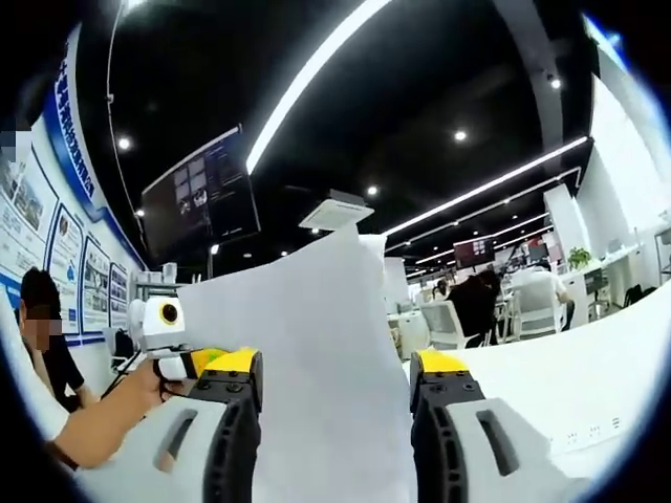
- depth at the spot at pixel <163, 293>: 148.5 in
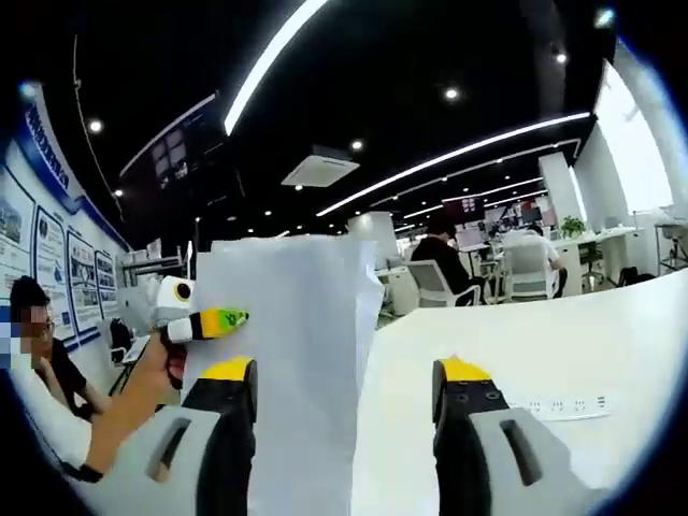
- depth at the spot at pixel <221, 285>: 8.1 in
